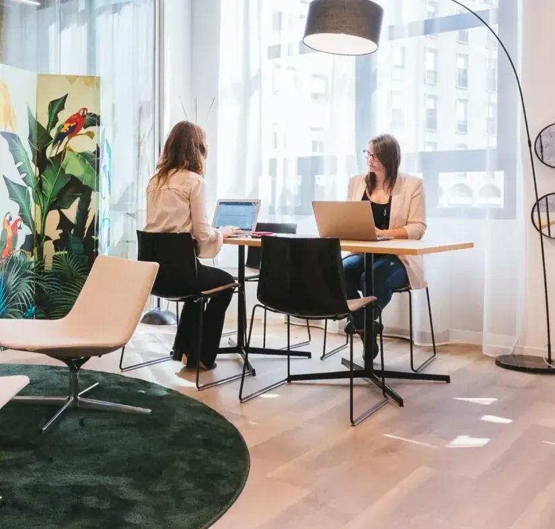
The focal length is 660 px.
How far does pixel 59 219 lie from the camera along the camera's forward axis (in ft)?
14.5

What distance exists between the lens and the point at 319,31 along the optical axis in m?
3.17

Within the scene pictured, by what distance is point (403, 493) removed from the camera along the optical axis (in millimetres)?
2092

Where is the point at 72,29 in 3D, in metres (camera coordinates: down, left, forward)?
(-1.71, 1.50, 4.81)

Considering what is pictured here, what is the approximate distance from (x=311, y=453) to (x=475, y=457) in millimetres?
594

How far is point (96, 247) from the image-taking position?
458 cm

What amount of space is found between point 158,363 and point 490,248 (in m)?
2.08

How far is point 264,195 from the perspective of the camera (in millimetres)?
5145

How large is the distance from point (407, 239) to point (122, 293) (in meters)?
1.48

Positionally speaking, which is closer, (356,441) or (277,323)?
(356,441)

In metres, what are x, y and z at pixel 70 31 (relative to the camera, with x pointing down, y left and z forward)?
(-1.69, 1.50, 4.80)

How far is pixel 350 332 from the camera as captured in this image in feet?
9.80

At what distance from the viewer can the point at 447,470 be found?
2.28 meters

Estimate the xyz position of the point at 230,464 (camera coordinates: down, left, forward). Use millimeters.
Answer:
(697, 164, 2299)

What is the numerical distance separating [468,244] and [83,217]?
262 centimetres

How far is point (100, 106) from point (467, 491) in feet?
11.6

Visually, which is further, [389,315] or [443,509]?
[389,315]

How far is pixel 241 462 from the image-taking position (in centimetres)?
232

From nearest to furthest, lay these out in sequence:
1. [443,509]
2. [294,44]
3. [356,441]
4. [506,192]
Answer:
[443,509] < [356,441] < [506,192] < [294,44]

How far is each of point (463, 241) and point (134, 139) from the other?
3012mm

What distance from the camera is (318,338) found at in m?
4.49

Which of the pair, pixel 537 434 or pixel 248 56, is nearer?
pixel 537 434

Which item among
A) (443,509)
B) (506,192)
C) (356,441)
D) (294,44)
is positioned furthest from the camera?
(294,44)
